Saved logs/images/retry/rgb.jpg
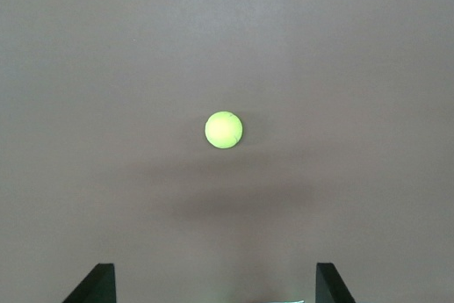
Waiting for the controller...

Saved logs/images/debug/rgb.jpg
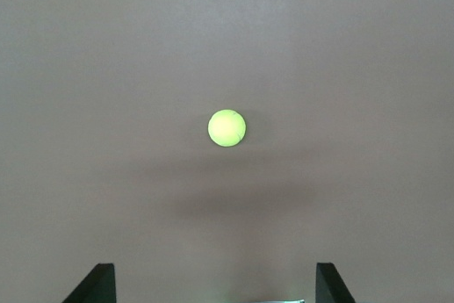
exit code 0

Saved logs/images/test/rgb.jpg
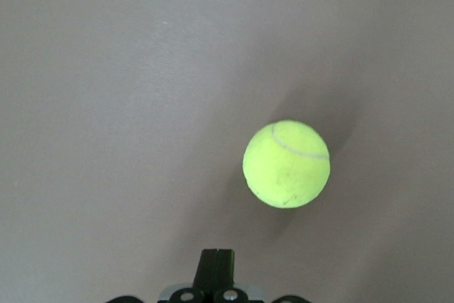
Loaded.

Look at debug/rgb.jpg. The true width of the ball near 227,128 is 7 centimeters.
